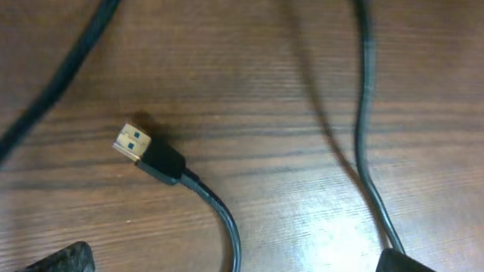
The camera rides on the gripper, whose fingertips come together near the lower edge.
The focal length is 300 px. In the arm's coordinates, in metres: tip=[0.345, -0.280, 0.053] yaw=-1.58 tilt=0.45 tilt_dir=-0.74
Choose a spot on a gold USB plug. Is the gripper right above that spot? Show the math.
Gold USB plug: at (133, 141)
Spot straight below the gripper: (204, 209)
Offset right in the image ≈ -0.032 m
Offset up in the image ≈ 0.036 m
Image right, in the arm's axes = (cos(yaw), sin(yaw)) = (cos(-1.58), sin(-1.58)) = (-0.009, -1.000)
Image up, in the arm's axes = (-sin(yaw), cos(yaw)) = (1.000, -0.009)
Move = offset right × image right + offset up × image up = -0.032 × (-0.009, -1.000) + 0.036 × (1.000, -0.009) = (0.036, 0.032) m
Goal = tip + move = (0.345, -0.280) + (0.036, 0.032) = (0.381, -0.248) m
Length of the move = √(0.036² + 0.032²) = 0.048 m
Lined up (within 0.02 m)? 0.048 ≥ 0.02, so no
